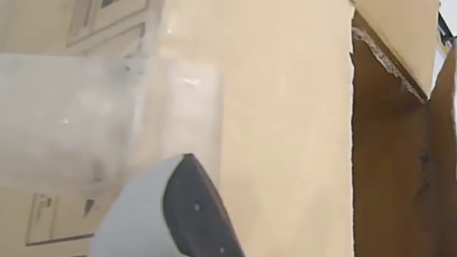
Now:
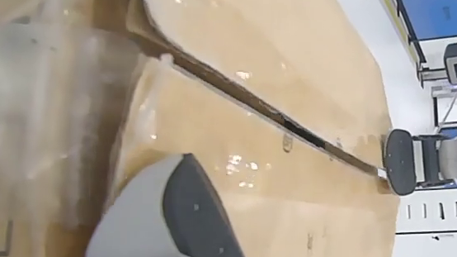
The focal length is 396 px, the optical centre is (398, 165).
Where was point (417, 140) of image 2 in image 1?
moved
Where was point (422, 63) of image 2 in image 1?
out of view
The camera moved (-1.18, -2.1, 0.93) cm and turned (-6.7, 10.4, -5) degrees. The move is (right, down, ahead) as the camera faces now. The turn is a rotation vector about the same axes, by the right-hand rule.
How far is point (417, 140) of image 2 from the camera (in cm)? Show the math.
In image 1: it moved, so can't triangulate
Estimated depth ≈ 37.2 cm
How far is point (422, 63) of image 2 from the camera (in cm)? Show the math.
In image 1: out of view, so can't triangulate
Estimated depth ≈ 495.2 cm
